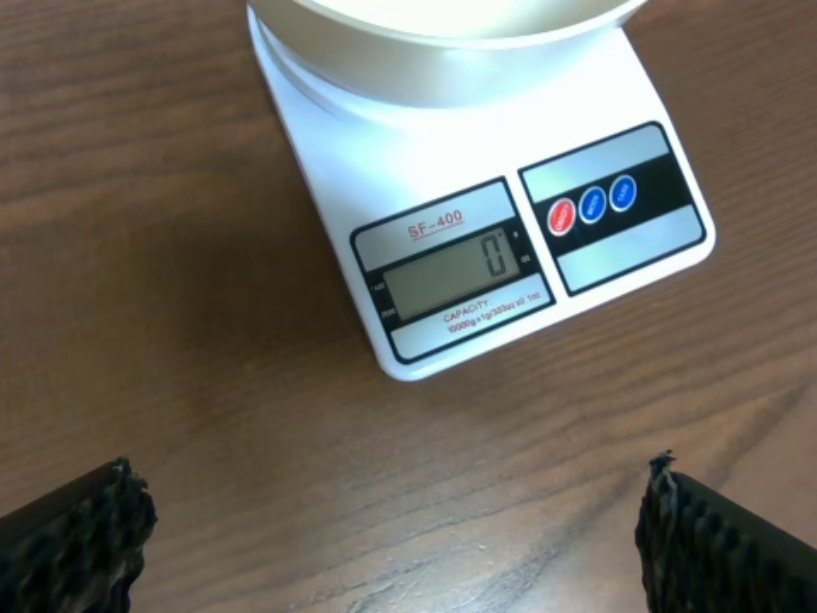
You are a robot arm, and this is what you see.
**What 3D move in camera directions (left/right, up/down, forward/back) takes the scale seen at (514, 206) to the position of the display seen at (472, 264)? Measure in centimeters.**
Left: 1.8 centimetres; down: 2.3 centimetres; back: 0.4 centimetres

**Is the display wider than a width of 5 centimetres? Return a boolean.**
False

